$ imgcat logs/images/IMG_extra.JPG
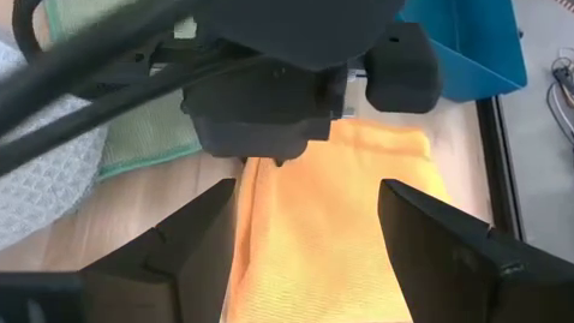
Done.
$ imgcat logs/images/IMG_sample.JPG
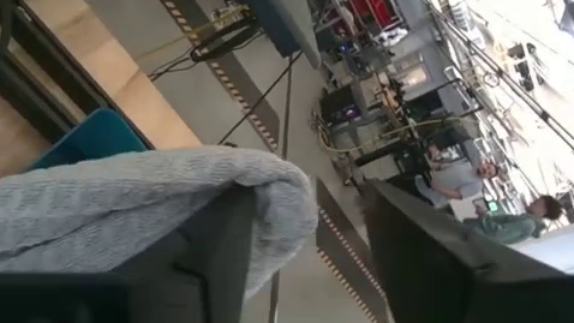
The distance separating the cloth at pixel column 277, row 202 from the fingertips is 0.012 m.
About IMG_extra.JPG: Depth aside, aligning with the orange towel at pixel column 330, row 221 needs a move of 0.032 m right and 0.112 m down.
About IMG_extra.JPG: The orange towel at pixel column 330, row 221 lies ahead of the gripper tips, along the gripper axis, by 0.148 m.
